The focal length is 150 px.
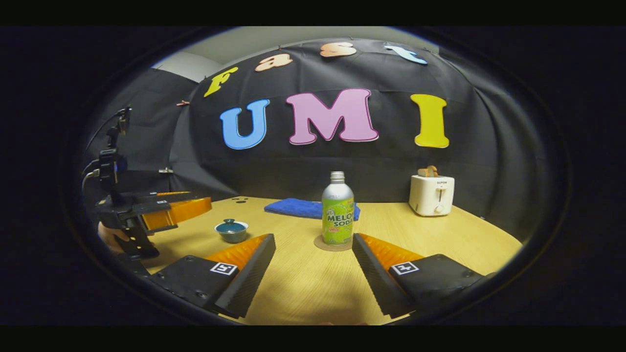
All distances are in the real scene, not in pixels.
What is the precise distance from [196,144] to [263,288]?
86.2 centimetres

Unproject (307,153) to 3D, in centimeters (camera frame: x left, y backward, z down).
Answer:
(2.5, -61.7, -16.4)

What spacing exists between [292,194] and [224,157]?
450 millimetres

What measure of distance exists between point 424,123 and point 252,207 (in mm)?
890

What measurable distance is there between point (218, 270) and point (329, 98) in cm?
65.7

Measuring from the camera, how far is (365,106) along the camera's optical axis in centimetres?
47.7

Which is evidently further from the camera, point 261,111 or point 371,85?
point 261,111

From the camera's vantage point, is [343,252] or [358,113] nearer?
[343,252]

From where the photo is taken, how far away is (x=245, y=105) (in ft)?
1.901

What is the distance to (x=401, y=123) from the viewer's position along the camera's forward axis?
466 mm

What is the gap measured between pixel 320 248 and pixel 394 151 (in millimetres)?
504

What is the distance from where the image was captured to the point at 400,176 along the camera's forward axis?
0.552m

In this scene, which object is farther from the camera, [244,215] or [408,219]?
[244,215]

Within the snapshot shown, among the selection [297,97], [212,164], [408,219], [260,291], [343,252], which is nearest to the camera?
[260,291]

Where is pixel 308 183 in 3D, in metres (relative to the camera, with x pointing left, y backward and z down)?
(0.022, -0.668, -0.024)

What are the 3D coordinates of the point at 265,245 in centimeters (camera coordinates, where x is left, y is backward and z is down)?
(4.3, -12.0, 5.9)

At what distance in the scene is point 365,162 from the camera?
1.880 feet

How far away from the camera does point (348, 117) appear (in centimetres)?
51.5

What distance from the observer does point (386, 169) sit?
56.1 centimetres

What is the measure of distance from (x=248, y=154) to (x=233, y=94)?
44.0 centimetres

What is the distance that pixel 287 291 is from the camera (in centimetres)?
16.8

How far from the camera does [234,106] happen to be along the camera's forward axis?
58.5 cm

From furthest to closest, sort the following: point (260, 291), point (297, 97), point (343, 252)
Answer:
point (297, 97)
point (343, 252)
point (260, 291)
